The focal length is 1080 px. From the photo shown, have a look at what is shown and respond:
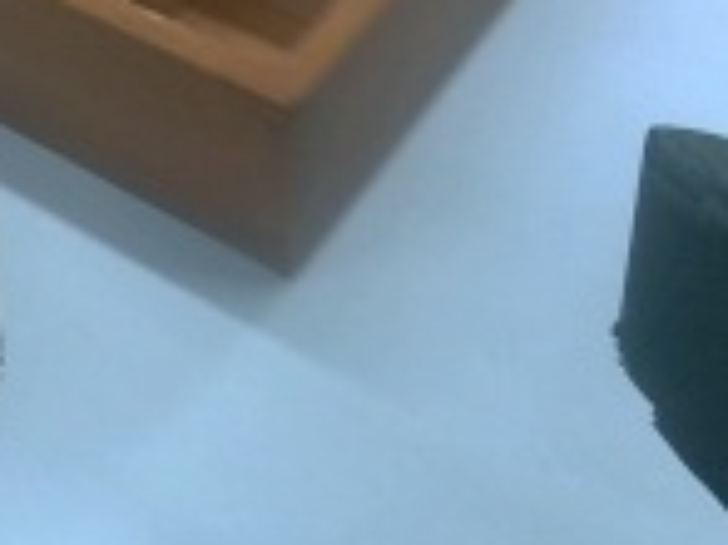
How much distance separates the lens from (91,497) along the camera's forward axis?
18.4cm

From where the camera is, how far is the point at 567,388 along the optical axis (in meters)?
0.201

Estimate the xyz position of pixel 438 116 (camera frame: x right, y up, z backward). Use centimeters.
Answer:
(1.5, 3.4, -23.6)

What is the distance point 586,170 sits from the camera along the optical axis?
22.9 cm

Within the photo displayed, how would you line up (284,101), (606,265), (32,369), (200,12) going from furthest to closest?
(200,12), (606,265), (32,369), (284,101)

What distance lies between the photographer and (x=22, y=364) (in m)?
0.197

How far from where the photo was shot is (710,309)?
3.64 inches

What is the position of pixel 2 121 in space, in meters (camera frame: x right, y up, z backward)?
(-0.079, 0.033, -0.228)

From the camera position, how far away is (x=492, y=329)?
0.207m

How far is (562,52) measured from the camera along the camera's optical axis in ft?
0.816

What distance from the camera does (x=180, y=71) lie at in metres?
0.175

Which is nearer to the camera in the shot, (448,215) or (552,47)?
(448,215)

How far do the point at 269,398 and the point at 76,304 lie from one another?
43 mm

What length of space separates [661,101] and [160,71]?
117 millimetres

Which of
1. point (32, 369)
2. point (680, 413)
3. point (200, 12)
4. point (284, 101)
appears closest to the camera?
point (680, 413)

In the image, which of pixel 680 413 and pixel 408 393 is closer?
pixel 680 413

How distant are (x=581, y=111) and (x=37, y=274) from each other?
12.1 cm

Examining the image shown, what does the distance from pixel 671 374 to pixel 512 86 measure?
5.99 inches

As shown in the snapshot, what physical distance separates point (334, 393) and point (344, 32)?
0.065 metres

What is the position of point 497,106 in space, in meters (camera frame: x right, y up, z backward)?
(0.028, 0.036, -0.238)

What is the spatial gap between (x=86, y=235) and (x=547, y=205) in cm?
9.4

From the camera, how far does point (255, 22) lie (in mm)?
243

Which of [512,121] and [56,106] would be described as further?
[512,121]
